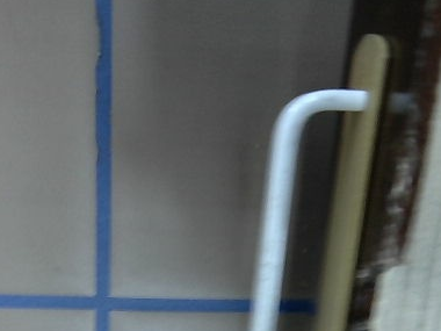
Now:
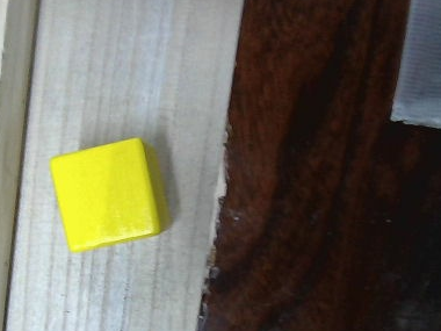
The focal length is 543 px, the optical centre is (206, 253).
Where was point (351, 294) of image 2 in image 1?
out of view
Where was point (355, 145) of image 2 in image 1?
out of view
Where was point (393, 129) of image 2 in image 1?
out of view
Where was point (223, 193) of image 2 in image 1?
out of view
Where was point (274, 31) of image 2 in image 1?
out of view
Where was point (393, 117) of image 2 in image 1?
out of view
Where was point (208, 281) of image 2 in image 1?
out of view
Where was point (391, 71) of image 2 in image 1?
out of view
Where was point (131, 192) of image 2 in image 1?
out of view
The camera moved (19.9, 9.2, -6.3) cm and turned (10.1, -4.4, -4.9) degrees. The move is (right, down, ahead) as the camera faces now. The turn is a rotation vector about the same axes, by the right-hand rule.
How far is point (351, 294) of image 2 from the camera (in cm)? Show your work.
Same point in image 1: out of view, so can't triangulate
Depth by eye ≈ 23.4 cm
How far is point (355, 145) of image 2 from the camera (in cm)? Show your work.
Same point in image 1: out of view, so can't triangulate
Depth by eye ≈ 22.4 cm
